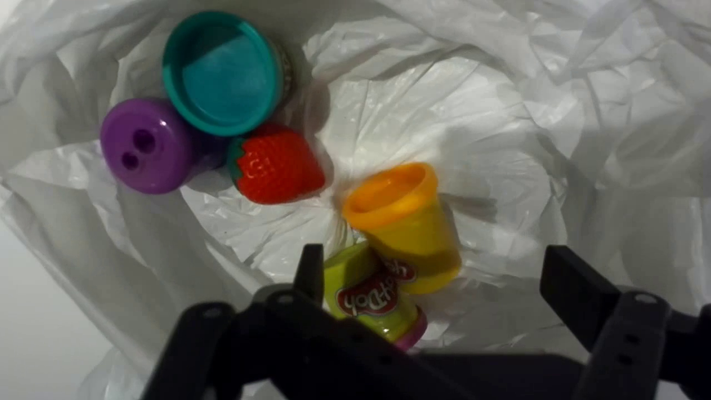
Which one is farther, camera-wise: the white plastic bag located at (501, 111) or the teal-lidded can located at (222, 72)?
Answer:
The farther one is the white plastic bag.
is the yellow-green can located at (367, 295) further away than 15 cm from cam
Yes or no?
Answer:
yes
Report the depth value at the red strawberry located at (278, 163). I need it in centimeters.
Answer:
19.8 cm.
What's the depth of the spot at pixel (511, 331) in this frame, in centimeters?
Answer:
23.6 cm, roughly.
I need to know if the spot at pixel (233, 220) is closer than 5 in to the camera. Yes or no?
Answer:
no
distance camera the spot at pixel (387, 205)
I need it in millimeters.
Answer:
Close to 191 mm.
